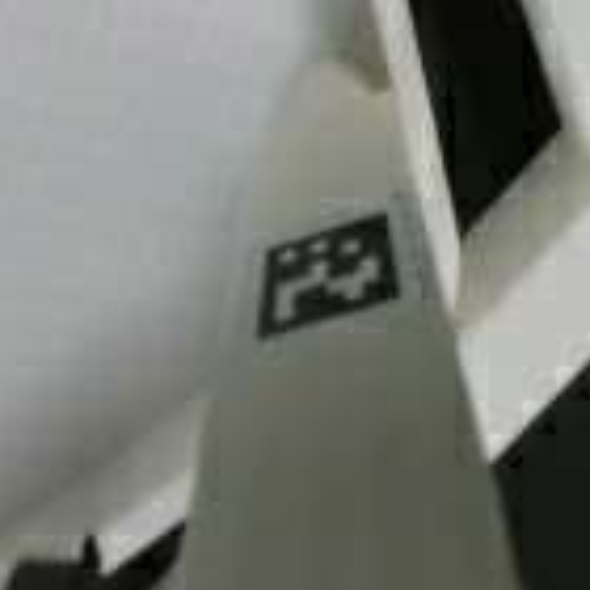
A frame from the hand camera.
which is deeper the surface at (61, 360) or the surface at (288, 330)
The surface at (61, 360).
which is deeper the surface at (499, 132) or the surface at (410, 335)
The surface at (499, 132).
which is deeper the surface at (254, 86) or the surface at (512, 490)
The surface at (512, 490).
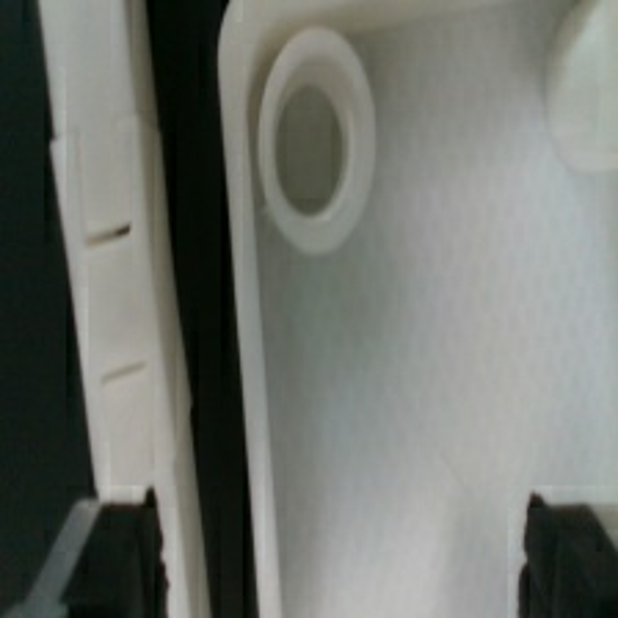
which is deeper the surface at (111, 473) or the surface at (263, 429)
The surface at (263, 429).
which is deeper the surface at (42, 227) or the surface at (550, 150)
The surface at (550, 150).
